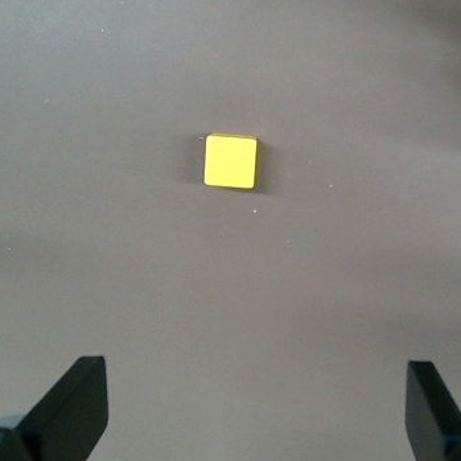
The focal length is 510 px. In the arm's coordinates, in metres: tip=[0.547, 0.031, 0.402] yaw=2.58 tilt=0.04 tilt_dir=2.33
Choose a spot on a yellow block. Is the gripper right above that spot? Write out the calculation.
Yellow block: at (231, 155)
Where the gripper would land: (268, 195)
Offset right in the image ~ -0.035 m
Offset up in the image ~ 0.049 m
Image right, in the arm's axes = (cos(yaw), sin(yaw)) = (cos(2.58), sin(2.58)) = (-0.846, 0.533)
Image up, in the arm's axes = (-sin(yaw), cos(yaw)) = (-0.533, -0.846)
Move = offset right * image right + offset up * image up = -0.035 * (-0.846, 0.533) + 0.049 * (-0.533, -0.846) = (0.003, -0.060) m
Goal = tip + move = (0.547, 0.031) + (0.003, -0.060) = (0.550, -0.029) m
Distance to move = sqrt(0.003**2 + (-0.060)**2) = 0.060 m
Lined up (within 0.02 m)? 0.060 >= 0.02, so no
